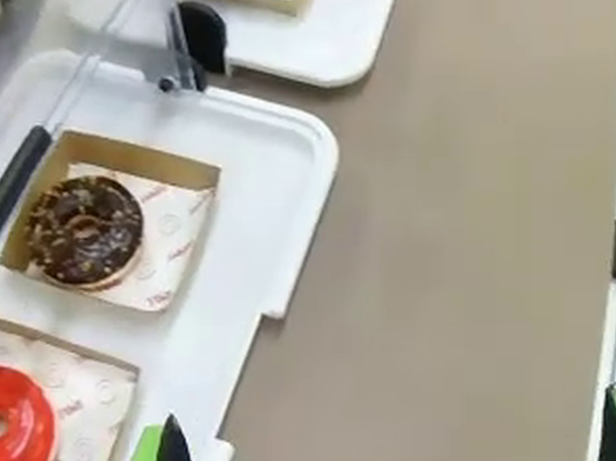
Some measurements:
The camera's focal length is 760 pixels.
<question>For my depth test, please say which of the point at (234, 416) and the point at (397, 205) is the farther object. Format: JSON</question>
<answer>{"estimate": "point at (397, 205)"}</answer>
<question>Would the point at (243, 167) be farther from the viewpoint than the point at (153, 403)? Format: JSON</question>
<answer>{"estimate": true}</answer>
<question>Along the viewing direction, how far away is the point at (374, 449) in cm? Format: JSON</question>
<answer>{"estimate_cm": 53}</answer>
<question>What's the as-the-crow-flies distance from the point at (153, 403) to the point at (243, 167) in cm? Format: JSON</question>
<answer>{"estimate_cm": 21}</answer>
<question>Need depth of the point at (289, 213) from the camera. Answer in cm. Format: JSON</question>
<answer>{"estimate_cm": 61}</answer>
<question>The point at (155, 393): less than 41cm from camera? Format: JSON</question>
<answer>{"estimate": false}</answer>
